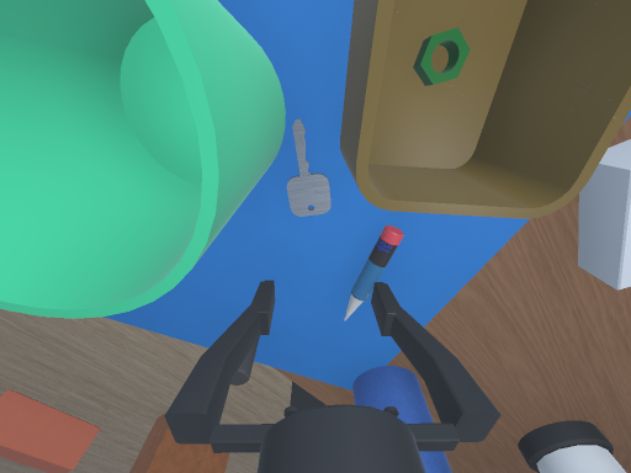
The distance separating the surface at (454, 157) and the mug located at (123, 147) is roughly 18.0 cm.
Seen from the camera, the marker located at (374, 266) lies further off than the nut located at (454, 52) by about 5.3 cm.
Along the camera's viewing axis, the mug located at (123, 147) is 12.7 cm out.
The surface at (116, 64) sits 11.9 cm from the camera.
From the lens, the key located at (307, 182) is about 15.1 cm away.
